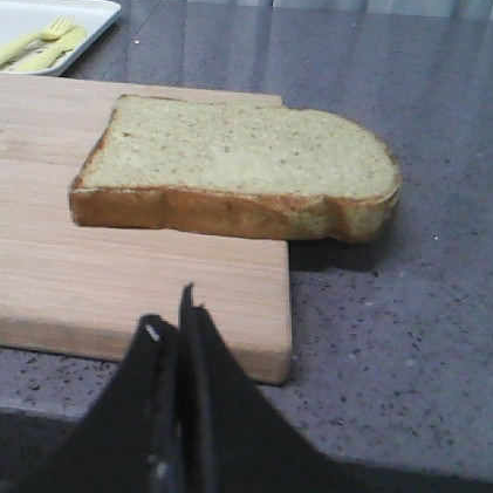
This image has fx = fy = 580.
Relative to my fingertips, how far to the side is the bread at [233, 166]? Approximately 0.027 meters to the right.
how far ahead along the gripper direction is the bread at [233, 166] 0.151 meters.
